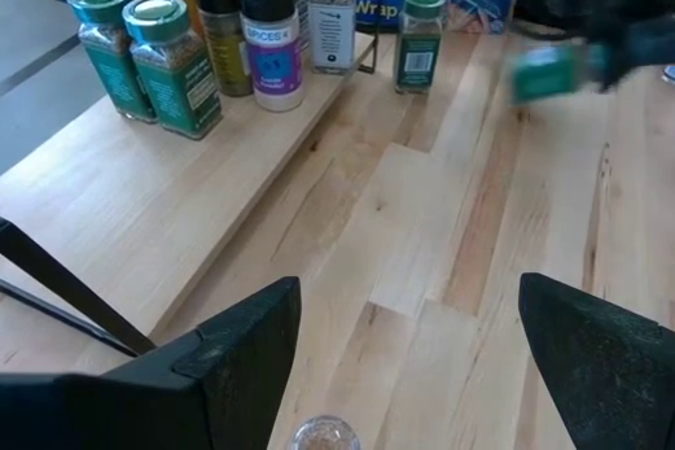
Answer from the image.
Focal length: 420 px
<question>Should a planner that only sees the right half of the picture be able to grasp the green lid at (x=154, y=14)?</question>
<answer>no</answer>
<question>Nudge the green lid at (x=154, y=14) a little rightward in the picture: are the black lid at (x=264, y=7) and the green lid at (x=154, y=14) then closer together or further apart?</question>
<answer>closer together</answer>
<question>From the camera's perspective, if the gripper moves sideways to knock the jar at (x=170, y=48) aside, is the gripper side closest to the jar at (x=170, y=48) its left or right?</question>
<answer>left</answer>
